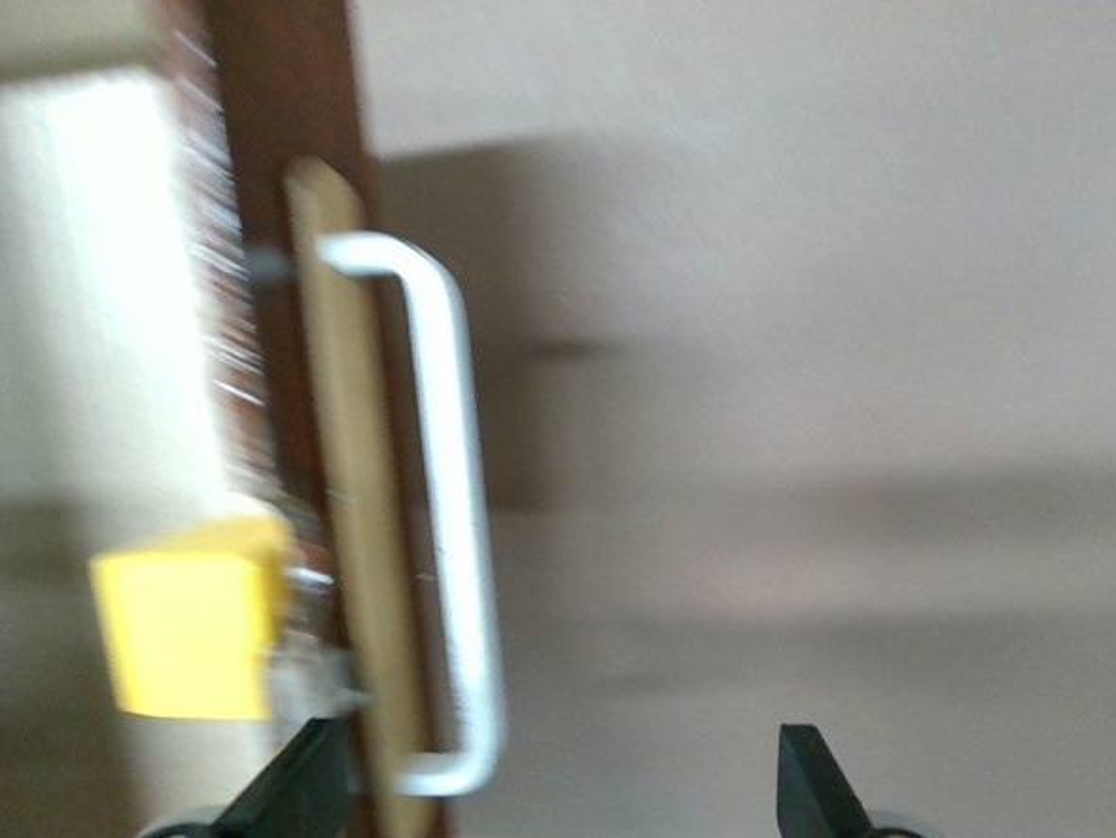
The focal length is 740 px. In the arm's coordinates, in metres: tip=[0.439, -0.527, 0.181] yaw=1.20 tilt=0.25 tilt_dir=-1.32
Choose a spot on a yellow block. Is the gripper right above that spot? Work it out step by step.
Yellow block: pixel (191, 604)
Where the gripper would land: (670, 503)
Gap right in the image ≈ -0.112 m
Gap up in the image ≈ 0.017 m (as if seen from straight overhead; perspective puts the point's pixel below the landing spot)
Image right, in the arm's axes = (cos(yaw), sin(yaw)) = (cos(1.20), sin(1.20)) = (0.362, 0.932)
Image up, in the arm's axes = (-sin(yaw), cos(yaw)) = (-0.932, 0.362)
Move = gap right × image right + gap up × image up = -0.112 × (0.362, 0.932) + 0.017 × (-0.932, 0.362) = (-0.056, -0.098) m
Target = tip + move = (0.439, -0.527) + (-0.056, -0.098) = (0.383, -0.625) m
Distance to move = √((-0.056)² + (-0.098)²) = 0.113 m
Lined up (within 0.02 m)? 0.113 ≥ 0.02, so no
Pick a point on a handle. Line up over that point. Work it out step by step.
Handle: pixel (360, 254)
Where the gripper would land: (670, 503)
Gap right in the image ≈ -0.062 m
Gap up in the image ≈ 0.109 m
Image right, in the arm's axes = (cos(yaw), sin(yaw)) = (cos(1.20), sin(1.20)) = (0.362, 0.932)
Image up, in the arm's axes = (-sin(yaw), cos(yaw)) = (-0.932, 0.362)
Move = gap right × image right + gap up × image up = -0.062 × (0.362, 0.932) + 0.109 × (-0.932, 0.362) = (-0.124, -0.018) m
Target = tip + move = (0.439, -0.527) + (-0.124, -0.018) = (0.315, -0.545) m
Distance to move = √((-0.124)² + (-0.018)²) = 0.125 m
Lined up before the move (within 0.02 m)? 0.125 ≥ 0.02, so no
